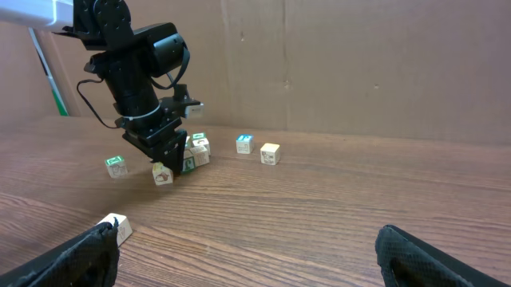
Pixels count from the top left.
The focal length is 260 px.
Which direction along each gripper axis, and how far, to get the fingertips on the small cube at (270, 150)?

right 30 millimetres, then down 146 millimetres, then forward 370 millimetres

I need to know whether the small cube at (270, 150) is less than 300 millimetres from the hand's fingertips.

no

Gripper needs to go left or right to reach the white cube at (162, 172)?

left

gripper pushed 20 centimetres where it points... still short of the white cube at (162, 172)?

yes

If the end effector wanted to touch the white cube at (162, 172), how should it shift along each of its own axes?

left 164 millimetres, then down 169 millimetres, then forward 323 millimetres

